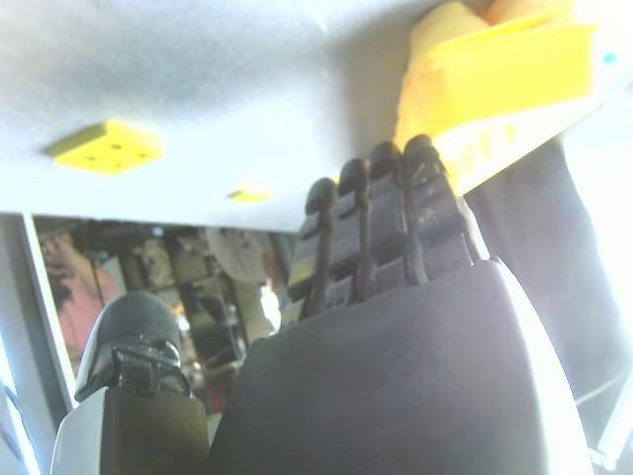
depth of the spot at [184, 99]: 6.1 inches.
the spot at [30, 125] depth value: 5.3 inches.
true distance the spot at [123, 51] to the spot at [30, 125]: 2.5 inches.
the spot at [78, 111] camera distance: 5.4 inches.
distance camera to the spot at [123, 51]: 4.7 inches.
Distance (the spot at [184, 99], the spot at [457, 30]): 5.3 inches.
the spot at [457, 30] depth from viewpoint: 5.4 inches.
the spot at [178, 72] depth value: 5.4 inches.
